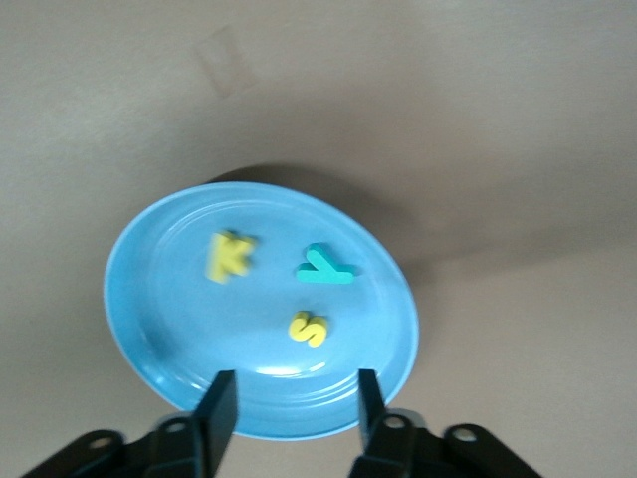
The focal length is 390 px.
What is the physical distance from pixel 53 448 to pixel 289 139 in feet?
1.246

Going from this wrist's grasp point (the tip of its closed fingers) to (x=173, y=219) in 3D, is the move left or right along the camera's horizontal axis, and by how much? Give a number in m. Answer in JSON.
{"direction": "left", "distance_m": 0.076}

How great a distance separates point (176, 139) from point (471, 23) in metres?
0.162

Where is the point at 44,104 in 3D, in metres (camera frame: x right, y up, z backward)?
(-0.157, 0.079, -0.216)

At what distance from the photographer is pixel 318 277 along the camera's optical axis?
9.11 inches

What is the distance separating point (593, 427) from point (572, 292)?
122mm

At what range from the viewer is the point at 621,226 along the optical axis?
210mm

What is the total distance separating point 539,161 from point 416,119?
68 mm

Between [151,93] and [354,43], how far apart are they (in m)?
0.111

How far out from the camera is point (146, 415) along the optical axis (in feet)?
1.075

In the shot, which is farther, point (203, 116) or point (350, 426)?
point (350, 426)

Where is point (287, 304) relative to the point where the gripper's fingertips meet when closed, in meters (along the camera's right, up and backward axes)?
(-0.012, 0.023, -0.087)

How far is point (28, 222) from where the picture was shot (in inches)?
9.97

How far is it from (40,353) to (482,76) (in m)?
0.369

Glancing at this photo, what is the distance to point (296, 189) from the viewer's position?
0.221 meters

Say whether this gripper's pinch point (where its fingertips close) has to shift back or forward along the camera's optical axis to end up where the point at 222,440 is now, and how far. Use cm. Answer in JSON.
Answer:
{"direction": "back", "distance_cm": 2.9}

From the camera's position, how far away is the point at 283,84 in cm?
19.7

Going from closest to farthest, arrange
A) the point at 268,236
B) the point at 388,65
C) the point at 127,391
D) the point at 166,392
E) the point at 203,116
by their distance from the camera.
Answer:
the point at 388,65, the point at 203,116, the point at 268,236, the point at 166,392, the point at 127,391

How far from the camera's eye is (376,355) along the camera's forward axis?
256 mm

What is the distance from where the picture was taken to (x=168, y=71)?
20.1 cm

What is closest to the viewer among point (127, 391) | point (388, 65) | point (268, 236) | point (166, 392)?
point (388, 65)

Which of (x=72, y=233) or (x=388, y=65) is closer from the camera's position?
(x=388, y=65)

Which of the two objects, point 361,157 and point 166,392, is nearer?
point 361,157

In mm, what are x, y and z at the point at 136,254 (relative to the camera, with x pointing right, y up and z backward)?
(-112, -7, -234)

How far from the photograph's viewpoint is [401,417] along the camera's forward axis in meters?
0.117

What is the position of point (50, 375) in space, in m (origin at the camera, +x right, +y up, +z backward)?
(-0.227, -0.111, -0.319)

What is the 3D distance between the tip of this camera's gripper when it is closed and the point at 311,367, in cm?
11.2
